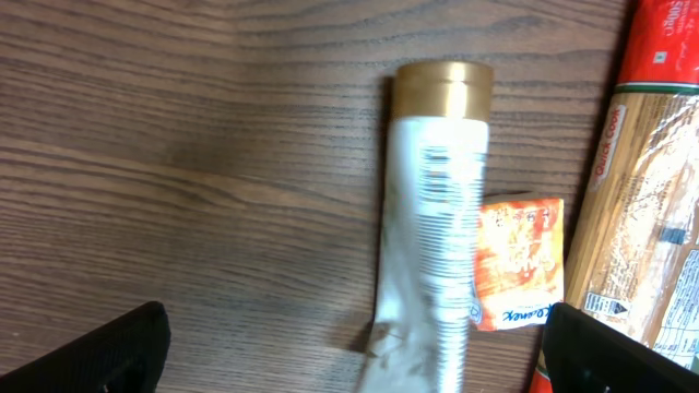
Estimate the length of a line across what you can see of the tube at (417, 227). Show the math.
True size ≈ 5.0 cm
Opposite edges: (383, 224), (476, 234)
Size in pixels = √((476 - 383)² + (234 - 224)²) = 94 px
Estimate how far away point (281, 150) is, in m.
0.200
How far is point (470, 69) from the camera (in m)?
0.166
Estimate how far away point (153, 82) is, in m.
0.188
